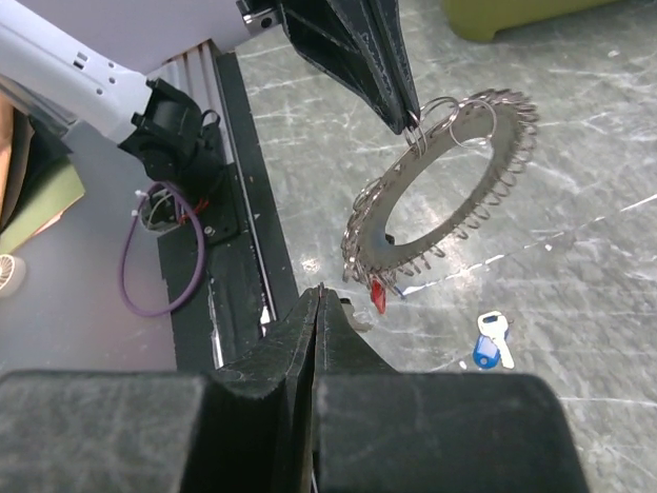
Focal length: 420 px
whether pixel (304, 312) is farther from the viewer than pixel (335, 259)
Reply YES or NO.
NO
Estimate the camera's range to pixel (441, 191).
around 18.1 in
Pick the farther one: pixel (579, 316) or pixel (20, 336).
pixel (20, 336)
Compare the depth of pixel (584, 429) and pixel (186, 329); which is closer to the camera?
pixel (584, 429)
